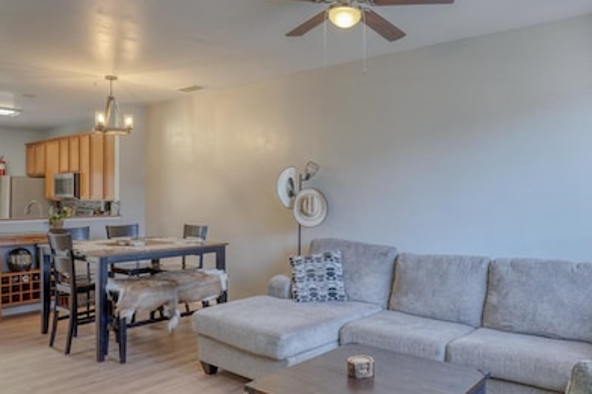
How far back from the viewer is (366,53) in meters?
4.44

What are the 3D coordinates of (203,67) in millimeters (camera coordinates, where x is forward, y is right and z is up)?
(5011, -926, 1322)

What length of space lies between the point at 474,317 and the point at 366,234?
143 cm

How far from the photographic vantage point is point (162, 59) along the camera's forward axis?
470 cm

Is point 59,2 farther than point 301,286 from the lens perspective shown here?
No

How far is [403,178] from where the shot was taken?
4.32m

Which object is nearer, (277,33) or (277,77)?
(277,33)

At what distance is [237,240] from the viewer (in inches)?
231

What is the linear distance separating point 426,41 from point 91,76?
3.52 meters

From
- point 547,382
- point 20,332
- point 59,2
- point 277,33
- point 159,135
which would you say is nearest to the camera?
point 547,382

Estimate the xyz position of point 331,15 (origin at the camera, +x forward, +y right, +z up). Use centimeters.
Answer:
(256, 20, 96)

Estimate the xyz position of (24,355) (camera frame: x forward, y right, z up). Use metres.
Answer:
(4.39, -2.32, -1.37)

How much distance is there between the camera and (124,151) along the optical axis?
7.12 meters

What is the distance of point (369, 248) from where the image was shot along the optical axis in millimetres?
4299

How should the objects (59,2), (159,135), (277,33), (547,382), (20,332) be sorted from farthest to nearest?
(159,135), (20,332), (277,33), (59,2), (547,382)

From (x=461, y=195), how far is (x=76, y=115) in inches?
253

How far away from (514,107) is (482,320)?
1.66 m

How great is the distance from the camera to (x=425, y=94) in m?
4.17

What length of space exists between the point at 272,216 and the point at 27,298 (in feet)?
9.93

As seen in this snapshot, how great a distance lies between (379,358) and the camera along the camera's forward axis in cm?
280

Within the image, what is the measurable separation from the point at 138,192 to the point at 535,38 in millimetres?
5676

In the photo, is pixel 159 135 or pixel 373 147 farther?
pixel 159 135

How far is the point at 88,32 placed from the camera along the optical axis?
3905mm
